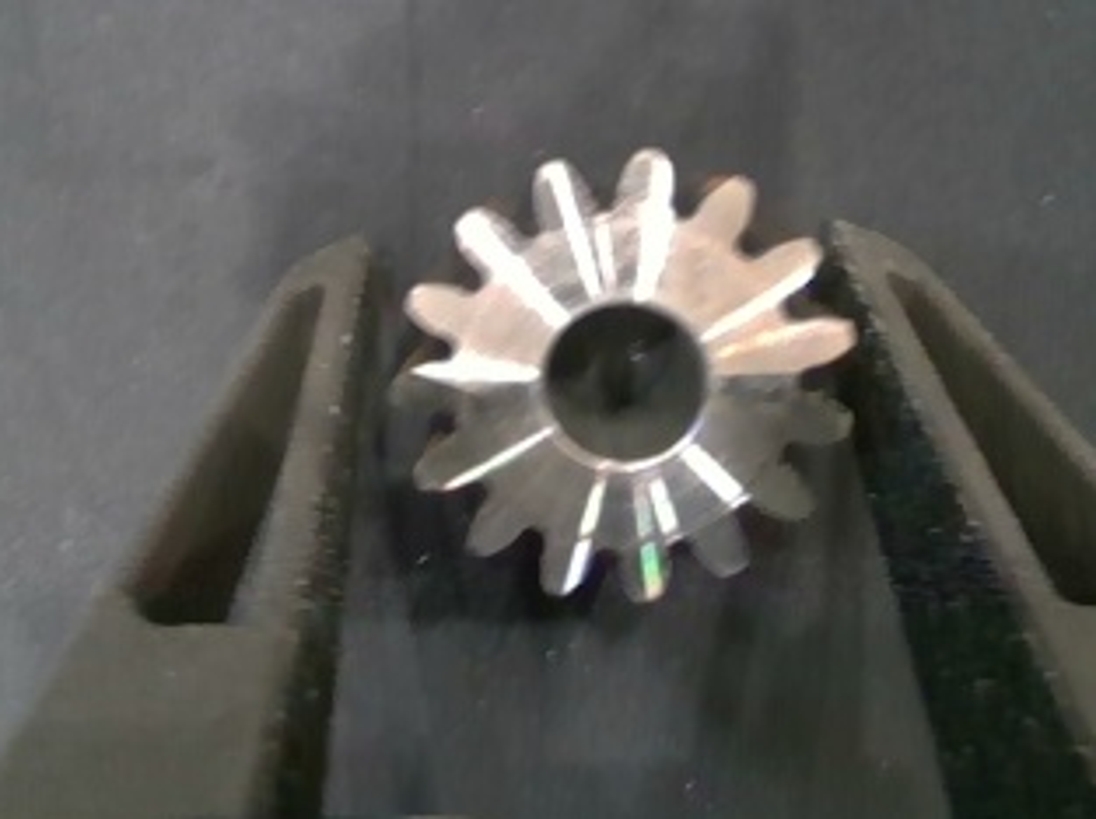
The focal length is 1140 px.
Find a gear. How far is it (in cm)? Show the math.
Position in the image: (618, 376)
Edge pixels: (619, 560), (637, 155)
Span in pixels = sqrt((637 - 619)^2 + (560 - 155)^2) = 405 px
Physical span ≈ 3.8 cm
Depth = focal length * physical span / span in pixels = 1140 * 3.8 / 405 = 10.7 cm
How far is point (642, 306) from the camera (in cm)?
10.4
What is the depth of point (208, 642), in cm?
7.3
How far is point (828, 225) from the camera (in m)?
0.122
